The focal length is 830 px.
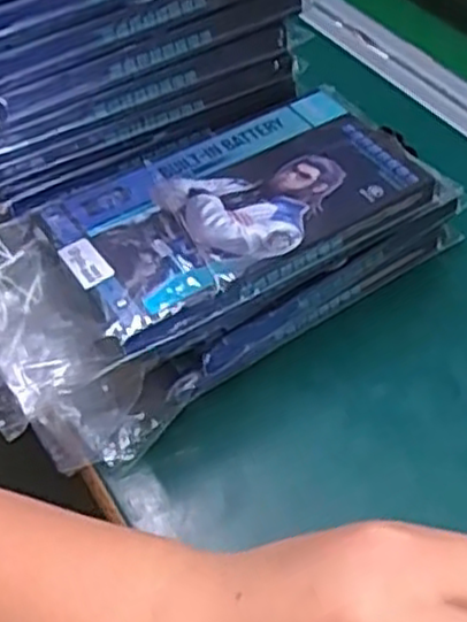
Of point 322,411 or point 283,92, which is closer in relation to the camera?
point 322,411

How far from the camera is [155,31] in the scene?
1.276 ft

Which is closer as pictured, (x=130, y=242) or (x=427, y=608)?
(x=427, y=608)

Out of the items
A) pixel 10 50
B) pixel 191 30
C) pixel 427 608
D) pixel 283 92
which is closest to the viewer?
pixel 427 608

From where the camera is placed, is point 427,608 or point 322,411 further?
point 322,411

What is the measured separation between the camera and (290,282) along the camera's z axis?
14.94 inches

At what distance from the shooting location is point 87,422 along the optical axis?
1.259 ft

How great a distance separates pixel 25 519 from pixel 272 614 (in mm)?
98

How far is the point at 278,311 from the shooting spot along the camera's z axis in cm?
38.7

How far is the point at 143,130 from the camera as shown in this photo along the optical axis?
41.6 cm

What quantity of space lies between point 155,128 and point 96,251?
0.276 feet

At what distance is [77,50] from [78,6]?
0.019 meters

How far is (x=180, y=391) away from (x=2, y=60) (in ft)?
0.530

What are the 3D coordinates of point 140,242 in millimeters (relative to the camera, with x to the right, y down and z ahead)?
(-40, -31, 373)

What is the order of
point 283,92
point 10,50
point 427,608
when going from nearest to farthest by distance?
1. point 427,608
2. point 10,50
3. point 283,92

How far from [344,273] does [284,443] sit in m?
0.087

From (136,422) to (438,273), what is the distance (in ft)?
0.573

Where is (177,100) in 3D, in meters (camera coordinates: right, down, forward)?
(-0.027, -0.104, 0.415)

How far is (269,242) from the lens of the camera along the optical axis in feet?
1.194

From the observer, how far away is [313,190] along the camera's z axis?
384 mm

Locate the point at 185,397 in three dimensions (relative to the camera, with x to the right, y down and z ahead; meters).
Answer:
(-0.021, 0.039, 0.383)

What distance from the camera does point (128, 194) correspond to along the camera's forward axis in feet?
1.302

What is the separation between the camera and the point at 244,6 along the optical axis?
40.4 cm
